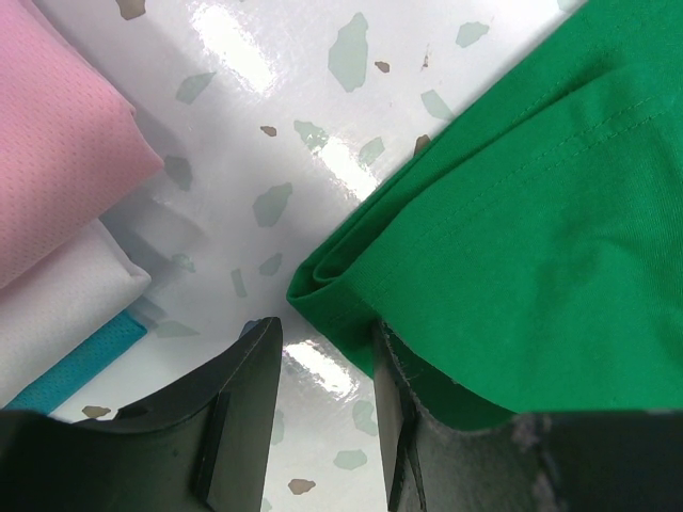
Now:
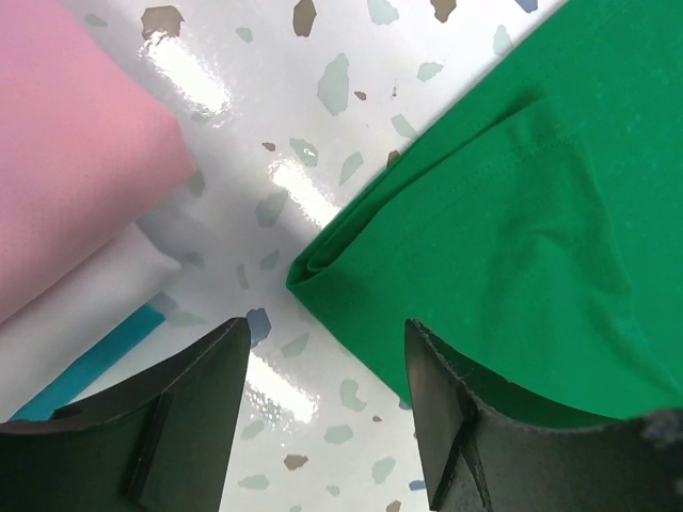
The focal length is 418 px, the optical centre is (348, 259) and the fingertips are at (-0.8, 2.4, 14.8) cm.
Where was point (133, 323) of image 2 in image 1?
[109, 336]
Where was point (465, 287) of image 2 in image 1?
[507, 301]
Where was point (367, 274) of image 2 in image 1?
[385, 285]
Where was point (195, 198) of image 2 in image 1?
[182, 191]
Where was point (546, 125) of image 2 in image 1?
[624, 102]
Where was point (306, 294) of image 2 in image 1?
[311, 309]
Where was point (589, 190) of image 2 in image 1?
[677, 186]
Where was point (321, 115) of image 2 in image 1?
[333, 92]
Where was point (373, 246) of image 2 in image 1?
[393, 253]
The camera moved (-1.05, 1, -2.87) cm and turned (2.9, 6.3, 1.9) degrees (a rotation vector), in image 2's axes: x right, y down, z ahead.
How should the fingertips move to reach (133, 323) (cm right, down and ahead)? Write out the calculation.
Same point in image 1: (109, 336)
Lens distortion: small
With the camera's turn undone = (109, 336) rotated by (-2.9, -6.3, -1.9) degrees = (44, 374)
Parallax in x = 44 − 133 = -89 px
Pixels from centre = 44 − 348 = -304 px
Depth = (focal length × move right − pixels from centre × move ahead) / parallax = (418 × (-1.05) − (-304) × (-2.87)) / (-89) = (-438.9 − 872.48) / (-89) = -1311.38 / (-89) = 14.7 cm
Right of the camera = (x − centre x) × depth / focal length = (133 − 348) × 14.7 / 418 = -7.6 cm
Down from the camera = (y − centre y) × depth / focal length = (323 − 259) × 14.7 / 418 = 2.3 cm
Offset = (right, down, depth) − fingertips = (-7.6, 2.3, 14.7) − (-0.8, 2.4, 14.8) = (-6.8, -0.1, -0.1) cm
Between the fingers? no
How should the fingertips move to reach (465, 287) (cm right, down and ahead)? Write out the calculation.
Same point in image 1: (507, 301)
Lens distortion: small
With the camera's turn undone = (507, 301) rotated by (-2.9, -6.3, -1.9) degrees = (459, 316)
Parallax in y = 316 − 287 = 29 px
Pixels from centre = 316 − 259 = 57 px
Depth = (focal length × move down − pixels from centre × move ahead) / parallax = (418 × 1 − 57 × (-2.87)) / 29 = (418 − (-163.59)) / 29 = 581.59 / 29 = 20.1 cm
Right of the camera = (x − centre x) × depth / focal length = (465 − 348) × 20.1 / 418 = 5.6 cm
Down from the camera = (y − centre y) × depth / focal length = (287 − 259) × 20.1 / 418 = 1.3 cm
Offset = (right, down, depth) − fingertips = (5.6, 1.3, 20.1) − (-0.8, 2.4, 14.8) = (6.4, -1.1, 5.3) cm
Between the fingers? no
